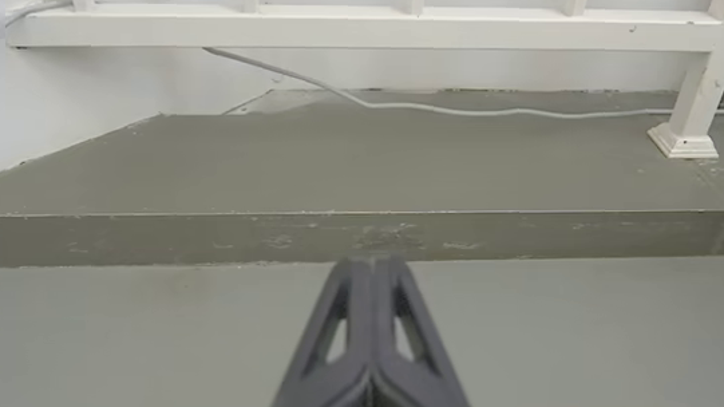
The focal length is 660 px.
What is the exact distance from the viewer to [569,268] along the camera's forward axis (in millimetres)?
792

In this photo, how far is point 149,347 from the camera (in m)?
0.668

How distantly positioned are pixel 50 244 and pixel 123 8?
0.286 meters

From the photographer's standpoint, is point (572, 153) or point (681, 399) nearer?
point (681, 399)

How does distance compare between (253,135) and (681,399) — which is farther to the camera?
(253,135)

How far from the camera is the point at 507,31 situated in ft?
2.528

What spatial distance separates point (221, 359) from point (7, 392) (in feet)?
0.685

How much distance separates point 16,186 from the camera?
0.773 m

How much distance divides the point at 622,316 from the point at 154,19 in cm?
62.4

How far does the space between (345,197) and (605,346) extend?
1.095ft

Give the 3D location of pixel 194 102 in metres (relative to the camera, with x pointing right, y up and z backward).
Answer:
(-0.246, 0.147, -0.954)

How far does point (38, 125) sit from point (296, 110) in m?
0.347

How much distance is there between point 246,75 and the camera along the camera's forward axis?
37.78 inches

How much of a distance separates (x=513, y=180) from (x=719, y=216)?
0.248 metres

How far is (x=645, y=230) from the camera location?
2.601 feet

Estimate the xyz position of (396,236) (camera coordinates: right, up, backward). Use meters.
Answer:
(0.040, -0.039, -0.772)

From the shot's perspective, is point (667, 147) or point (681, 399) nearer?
point (681, 399)

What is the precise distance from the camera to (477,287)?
758mm

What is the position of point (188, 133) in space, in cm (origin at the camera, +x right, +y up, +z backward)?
(-24.1, 9.7, -89.7)

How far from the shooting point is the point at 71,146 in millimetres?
851

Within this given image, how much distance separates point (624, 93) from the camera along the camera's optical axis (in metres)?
1.055
